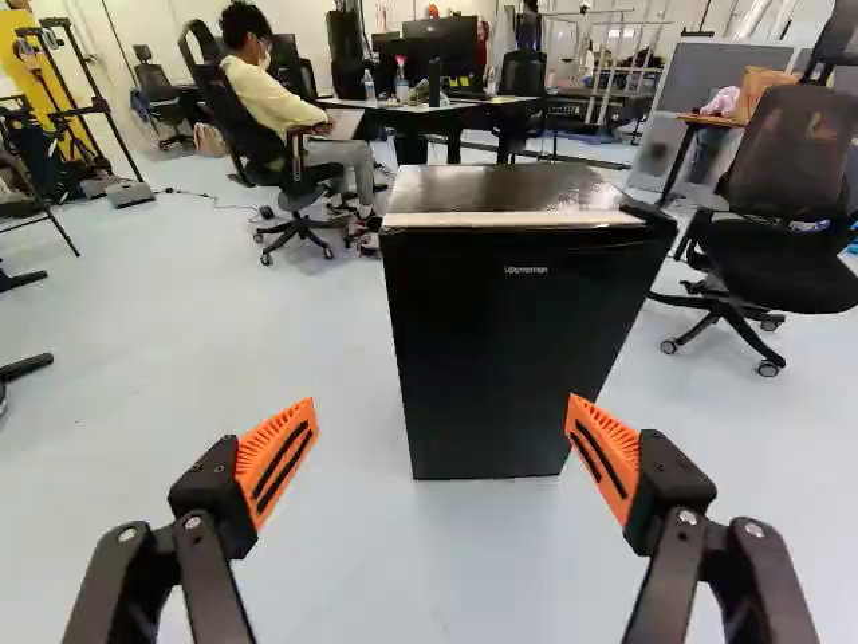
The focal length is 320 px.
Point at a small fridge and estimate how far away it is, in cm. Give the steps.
Position in the image: (502, 336)
Edges: (392, 323), (636, 319)
Size in pixels = sqrt((636 - 392)**2 + (323 - 319)**2) = 244 px
Physical size ~ 46.1 cm
Distance from the camera = focal length * physical size / size in pixels = 320 * 46.1 / 244 = 60.5 cm
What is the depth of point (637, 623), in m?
0.079
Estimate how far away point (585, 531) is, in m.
0.872
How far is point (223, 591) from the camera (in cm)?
8.5
